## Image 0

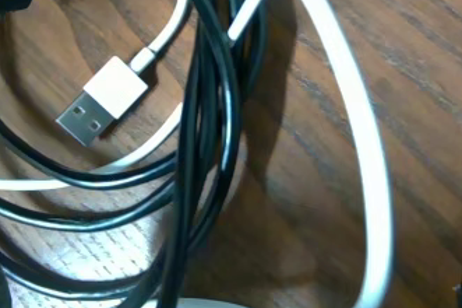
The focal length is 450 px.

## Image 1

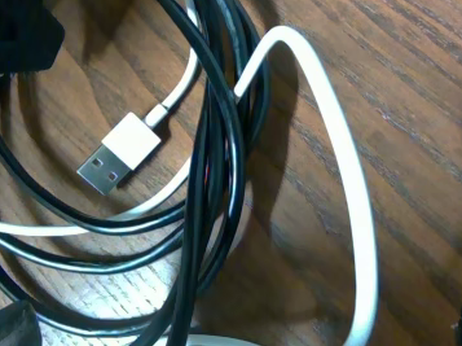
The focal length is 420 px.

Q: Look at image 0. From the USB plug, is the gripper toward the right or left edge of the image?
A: Right
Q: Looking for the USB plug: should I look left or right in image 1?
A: Left
